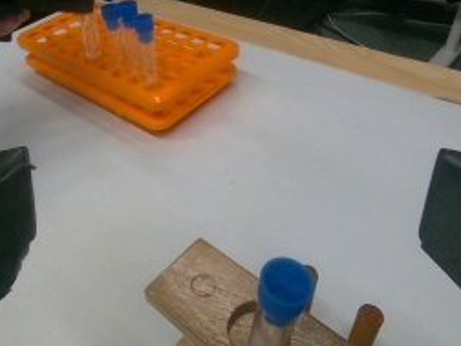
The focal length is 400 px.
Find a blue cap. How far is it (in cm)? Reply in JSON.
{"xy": [288, 286], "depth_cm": 12.2}
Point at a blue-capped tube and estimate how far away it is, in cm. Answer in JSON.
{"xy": [90, 26], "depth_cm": 36.9}
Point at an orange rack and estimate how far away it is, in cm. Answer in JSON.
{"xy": [196, 54], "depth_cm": 39.4}
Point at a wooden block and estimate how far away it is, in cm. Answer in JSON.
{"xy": [202, 291], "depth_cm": 16.1}
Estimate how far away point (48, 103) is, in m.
0.437
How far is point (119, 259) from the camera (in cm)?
27.6
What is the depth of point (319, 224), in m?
0.282
